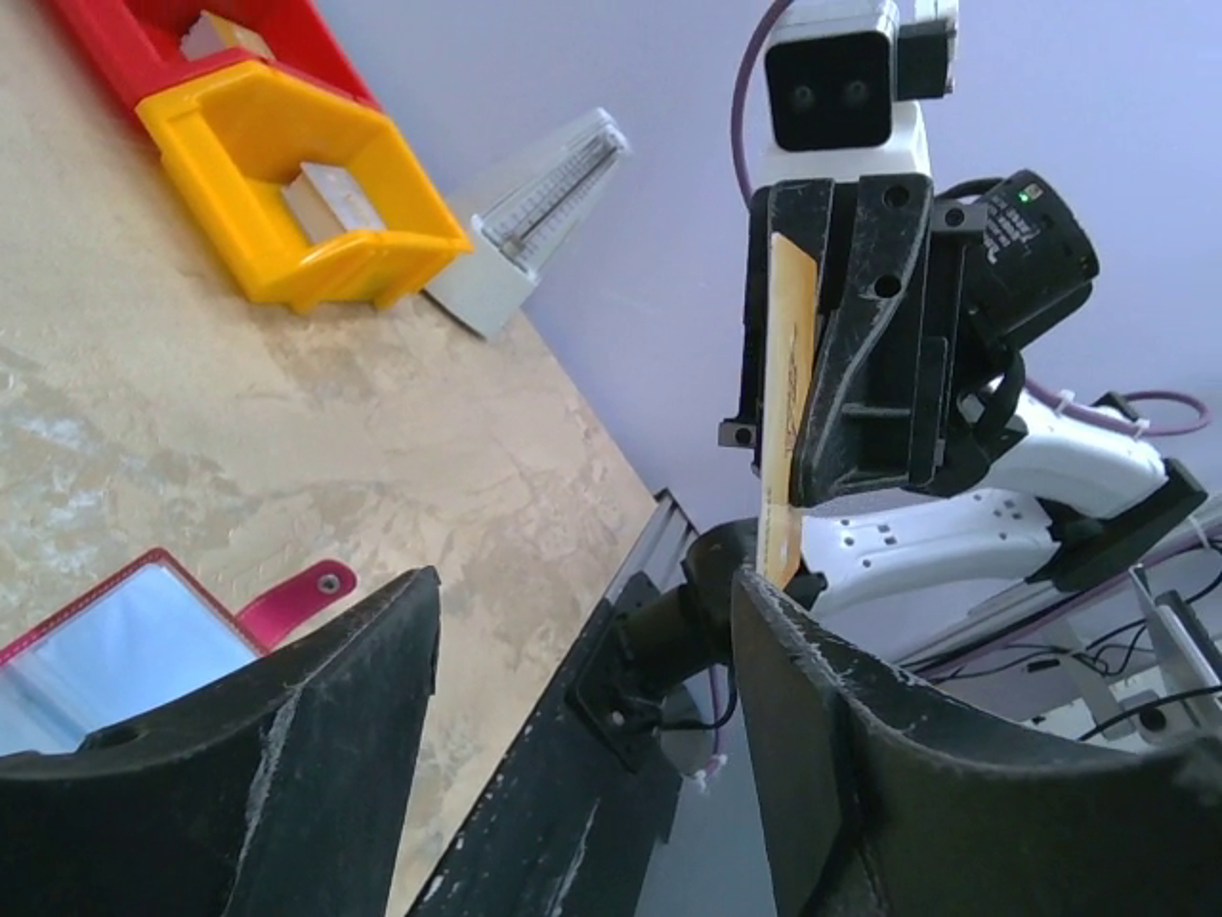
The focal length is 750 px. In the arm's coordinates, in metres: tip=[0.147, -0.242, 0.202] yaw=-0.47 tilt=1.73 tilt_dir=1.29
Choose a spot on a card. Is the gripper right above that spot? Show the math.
Card: at (787, 392)
Going straight down, the gripper lands at: (78, 904)
Error right in the image: about 0.023 m
Error up in the image: about 0.059 m
Image right, in the arm's axes = (cos(yaw), sin(yaw)) = (cos(-0.47), sin(-0.47)) = (0.892, -0.453)
Image up, in the arm's axes = (-sin(yaw), cos(yaw)) = (0.453, 0.892)
Move = error right * image right + error up * image up = 0.023 * (0.892, -0.453) + 0.059 * (0.453, 0.892) = (0.047, 0.042) m
Goal = tip + move = (0.147, -0.242) + (0.047, 0.042) = (0.194, -0.200) m
Length of the move = sqrt(0.047^2 + 0.042^2) = 0.063 m
Lined up (within 0.02 m)? 0.063 >= 0.02, so no
